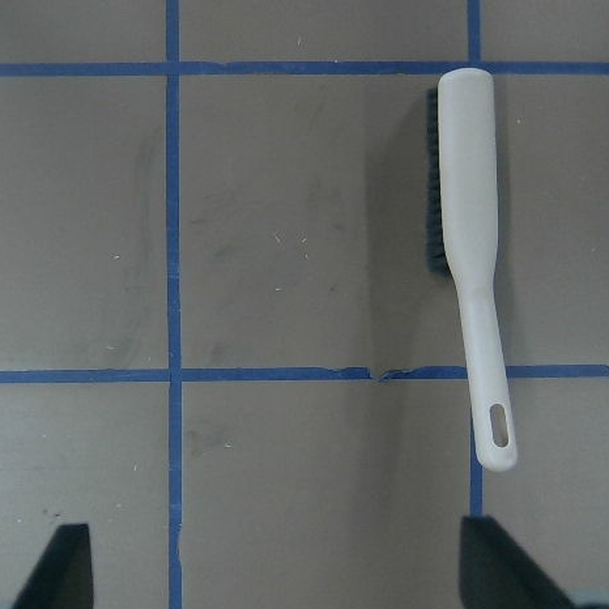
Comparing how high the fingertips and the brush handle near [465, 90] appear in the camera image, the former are lower.
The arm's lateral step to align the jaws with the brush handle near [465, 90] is 15.0 cm to the right.
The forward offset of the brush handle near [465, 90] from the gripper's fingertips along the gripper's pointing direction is 27.8 cm.
